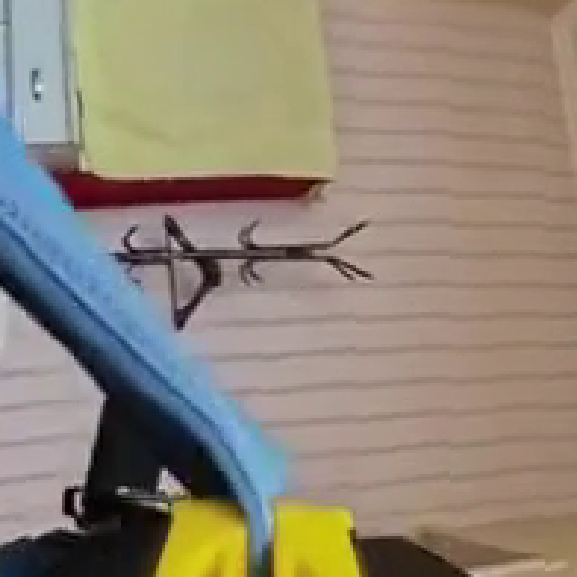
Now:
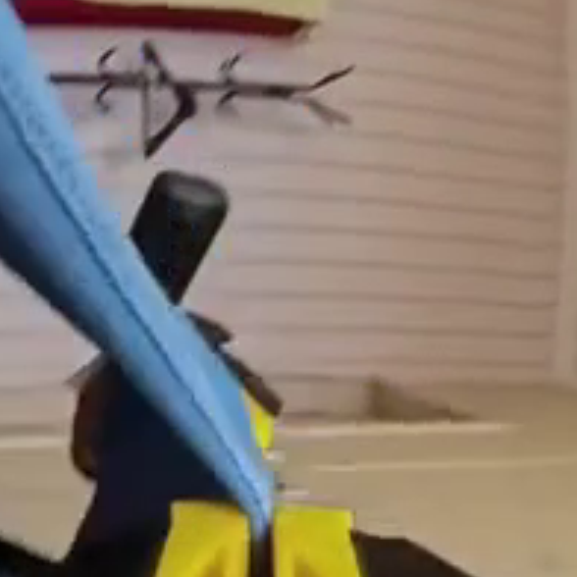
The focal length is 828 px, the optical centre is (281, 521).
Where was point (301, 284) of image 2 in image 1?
[341, 441]
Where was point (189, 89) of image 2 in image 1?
[213, 258]
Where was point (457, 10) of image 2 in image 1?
[463, 152]
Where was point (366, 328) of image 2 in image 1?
[410, 478]
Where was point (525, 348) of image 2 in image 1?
[570, 478]
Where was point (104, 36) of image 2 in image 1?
[126, 215]
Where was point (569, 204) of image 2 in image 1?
out of view
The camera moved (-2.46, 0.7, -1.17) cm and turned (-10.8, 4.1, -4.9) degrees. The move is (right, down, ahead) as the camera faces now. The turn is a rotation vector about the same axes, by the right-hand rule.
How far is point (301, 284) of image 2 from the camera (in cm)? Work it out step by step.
In image 1: (341, 441)
Lens distortion: small
Without the rotation = (341, 441) rotated by (10.8, -4.1, 4.9) degrees = (296, 282)
Shift in x = 296 - 301 = -5 px, too small to triangulate
Depth by eye: about 327.2 cm
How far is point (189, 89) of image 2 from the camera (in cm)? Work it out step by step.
In image 1: (213, 258)
Lens distortion: too large to triangulate
Depth by eye: about 273.1 cm
